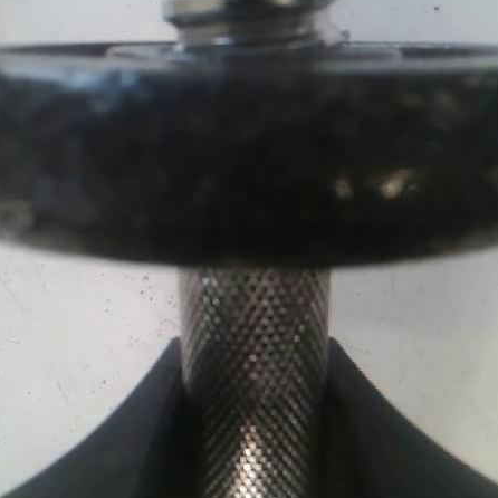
distance camera to the black plate seen at <143, 134> = 8 centimeters
offset from gripper axis to the black plate seen at <143, 134> = left: 2 centimeters; up: 6 centimeters
